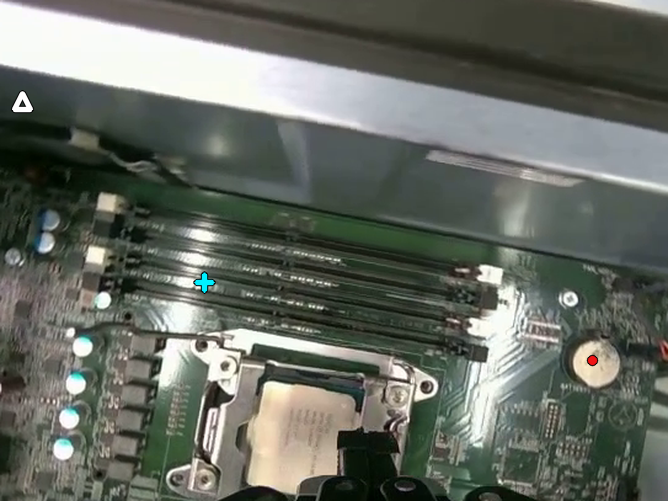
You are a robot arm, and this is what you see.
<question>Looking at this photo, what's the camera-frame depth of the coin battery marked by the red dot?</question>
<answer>The coin battery marked by the red dot lies at roughly 19.7 cm from the camera.</answer>
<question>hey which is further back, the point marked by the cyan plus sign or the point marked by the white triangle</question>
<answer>Of the point marked by the cyan plus sign and the point marked by the white triangle, the more distant from the viewpoint is the point marked by the cyan plus sign.</answer>
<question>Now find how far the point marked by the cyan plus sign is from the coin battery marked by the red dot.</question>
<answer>The actual distance between the coin battery marked by the red dot and the point marked by the cyan plus sign is close to 16.3 cm.</answer>
